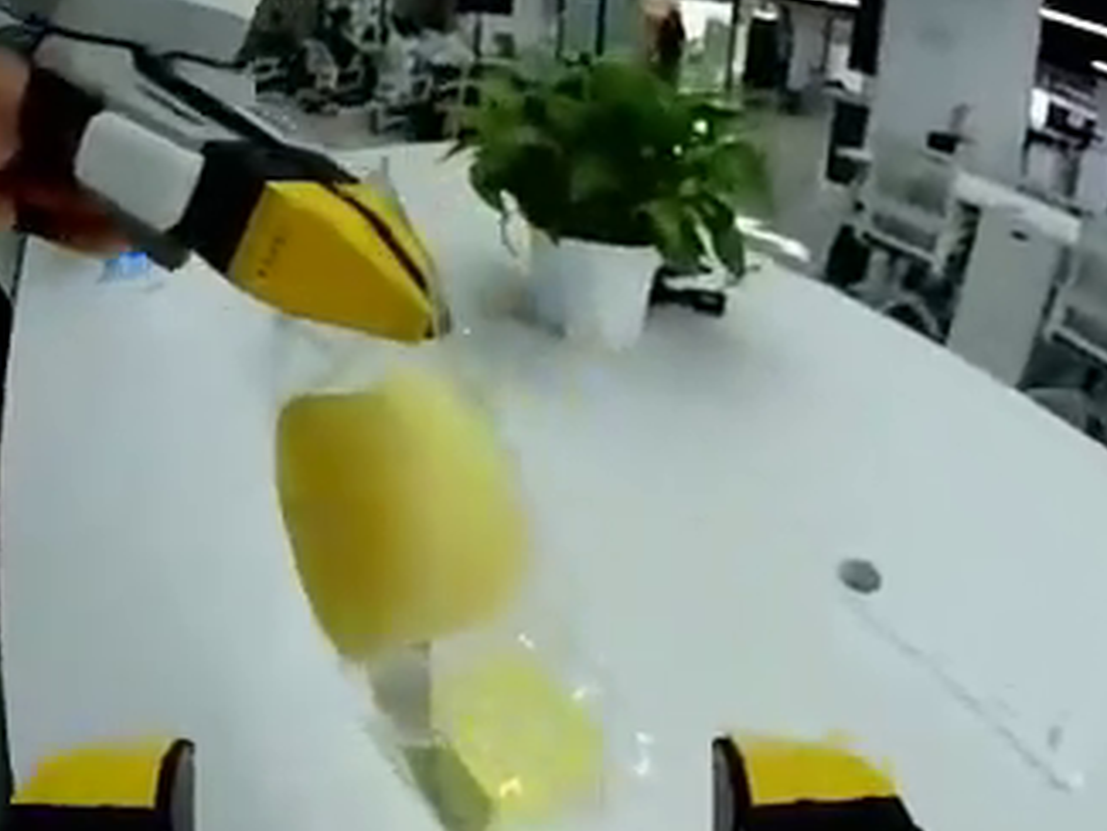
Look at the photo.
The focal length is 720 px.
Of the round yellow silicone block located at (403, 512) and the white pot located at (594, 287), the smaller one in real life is the round yellow silicone block.
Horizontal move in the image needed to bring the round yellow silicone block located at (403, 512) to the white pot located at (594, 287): right.
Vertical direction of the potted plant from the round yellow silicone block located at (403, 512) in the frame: up
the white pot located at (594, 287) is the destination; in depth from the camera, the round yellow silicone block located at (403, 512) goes farther
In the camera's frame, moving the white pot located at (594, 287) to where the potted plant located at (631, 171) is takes 2.5 cm right, 10.4 cm up and 9.4 cm back.
